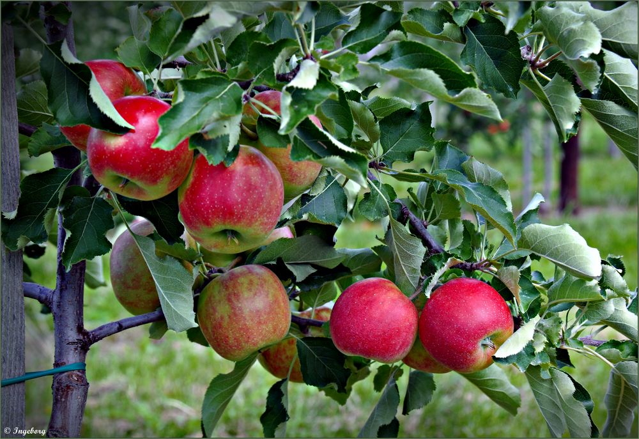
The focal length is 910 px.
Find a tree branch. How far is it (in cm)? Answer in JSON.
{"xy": [123, 326], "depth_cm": 74.6}
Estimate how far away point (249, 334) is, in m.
0.742
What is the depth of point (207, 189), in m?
0.637
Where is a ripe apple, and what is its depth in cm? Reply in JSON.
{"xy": [282, 155], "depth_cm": 67.2}
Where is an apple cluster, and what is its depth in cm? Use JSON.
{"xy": [249, 226], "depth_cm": 65.4}
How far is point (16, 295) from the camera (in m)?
0.727
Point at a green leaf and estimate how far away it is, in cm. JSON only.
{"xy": [436, 76], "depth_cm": 59.8}
